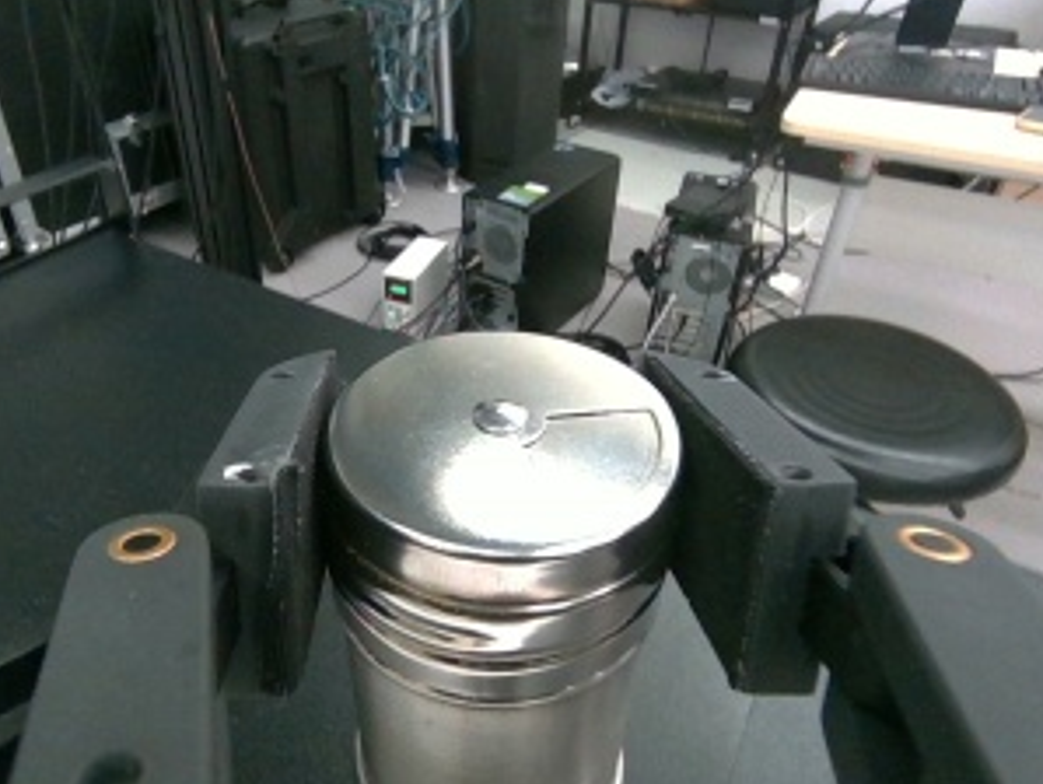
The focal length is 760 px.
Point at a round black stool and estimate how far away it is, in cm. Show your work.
Position in the image: (901, 407)
Opposite edges: (801, 316), (982, 492)
Size in pixels = √((982 − 801)² + (492 − 316)²) = 252 px
Real size ≈ 30.1 cm
Depth = focal length × real size ÷ size in pixels = 760 × 30.1 ÷ 252 = 90.8 cm
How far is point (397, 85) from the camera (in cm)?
209.2
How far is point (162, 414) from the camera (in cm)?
23.9
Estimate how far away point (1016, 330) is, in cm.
174.1
